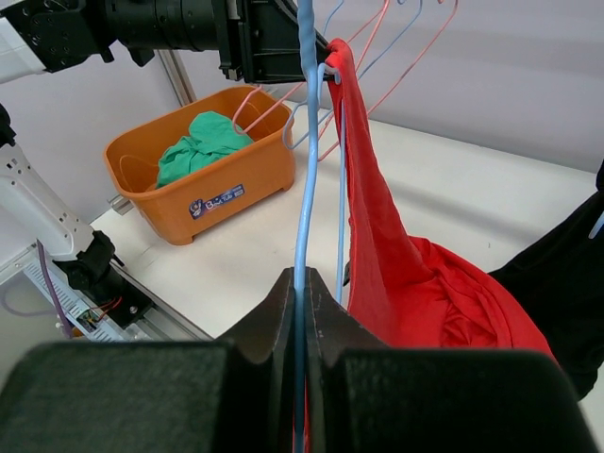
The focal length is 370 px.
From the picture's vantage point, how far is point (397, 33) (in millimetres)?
843

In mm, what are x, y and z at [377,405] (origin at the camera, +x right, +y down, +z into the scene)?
(6, 14, 30)

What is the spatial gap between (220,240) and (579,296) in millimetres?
629

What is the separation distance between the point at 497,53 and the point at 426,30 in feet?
0.523

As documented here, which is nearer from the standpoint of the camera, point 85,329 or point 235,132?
point 85,329

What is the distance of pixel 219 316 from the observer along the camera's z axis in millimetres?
657

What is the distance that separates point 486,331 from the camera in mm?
511

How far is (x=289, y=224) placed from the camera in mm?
789

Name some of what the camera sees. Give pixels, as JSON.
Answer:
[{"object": "blue hanger", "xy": [310, 170]}]

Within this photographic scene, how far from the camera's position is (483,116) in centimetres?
84.9

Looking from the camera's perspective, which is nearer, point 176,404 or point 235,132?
point 176,404

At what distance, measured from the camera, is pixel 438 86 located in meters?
0.868

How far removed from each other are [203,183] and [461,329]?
0.508 meters

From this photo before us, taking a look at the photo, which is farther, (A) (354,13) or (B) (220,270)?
(A) (354,13)

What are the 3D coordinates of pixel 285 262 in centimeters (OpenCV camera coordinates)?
(-3.4, 6.2, 72.0)

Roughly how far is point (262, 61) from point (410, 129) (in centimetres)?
72.6

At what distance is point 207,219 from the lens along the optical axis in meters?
0.769

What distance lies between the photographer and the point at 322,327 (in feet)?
0.278
